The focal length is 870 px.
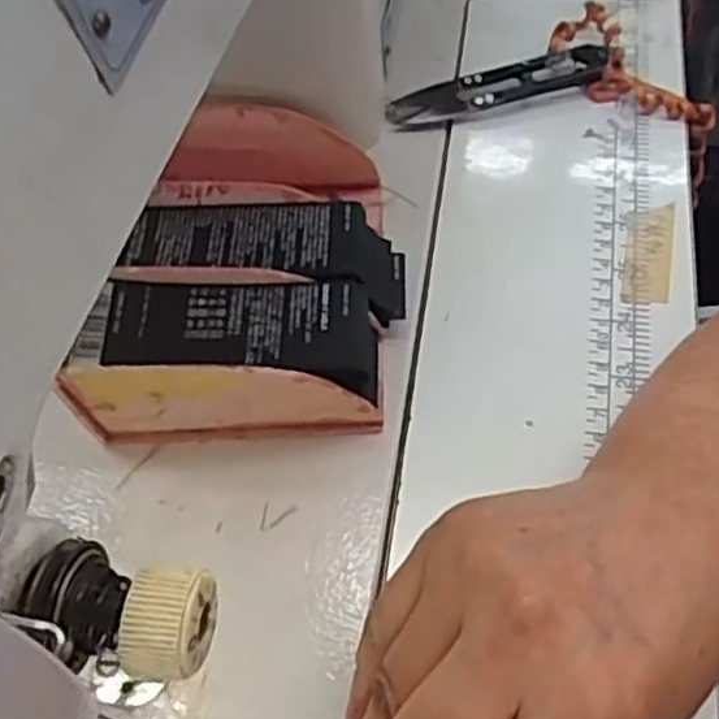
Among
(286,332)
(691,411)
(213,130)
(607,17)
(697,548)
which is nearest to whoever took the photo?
(697,548)

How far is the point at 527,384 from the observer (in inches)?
12.73

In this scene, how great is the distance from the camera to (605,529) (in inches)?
8.98

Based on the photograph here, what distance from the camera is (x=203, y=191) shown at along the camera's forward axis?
32.4cm

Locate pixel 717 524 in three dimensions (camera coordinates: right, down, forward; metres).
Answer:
(0.101, 0.047, 0.237)

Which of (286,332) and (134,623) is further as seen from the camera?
(286,332)

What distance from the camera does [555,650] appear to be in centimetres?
19.9

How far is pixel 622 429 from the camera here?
0.875 feet

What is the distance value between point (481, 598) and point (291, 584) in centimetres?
9.4

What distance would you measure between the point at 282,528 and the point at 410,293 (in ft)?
0.342

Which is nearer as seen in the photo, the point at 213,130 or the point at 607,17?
the point at 213,130

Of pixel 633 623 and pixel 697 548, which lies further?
pixel 697 548

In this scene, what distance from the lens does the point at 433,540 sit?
23.9 centimetres

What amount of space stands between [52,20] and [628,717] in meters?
0.181

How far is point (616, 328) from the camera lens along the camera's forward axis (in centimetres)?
33.1

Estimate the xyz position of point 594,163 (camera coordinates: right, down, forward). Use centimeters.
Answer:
(10.5, -8.7, 37.8)

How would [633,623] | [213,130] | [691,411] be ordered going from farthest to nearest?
[213,130], [691,411], [633,623]

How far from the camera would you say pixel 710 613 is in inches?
8.78

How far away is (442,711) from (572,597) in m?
0.041

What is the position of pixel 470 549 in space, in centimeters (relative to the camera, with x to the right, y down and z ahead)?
(2.8, 4.8, 22.1)

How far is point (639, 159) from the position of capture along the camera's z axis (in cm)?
37.8

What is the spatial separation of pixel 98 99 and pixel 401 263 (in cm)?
20.0

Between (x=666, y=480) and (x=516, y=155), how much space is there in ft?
0.615
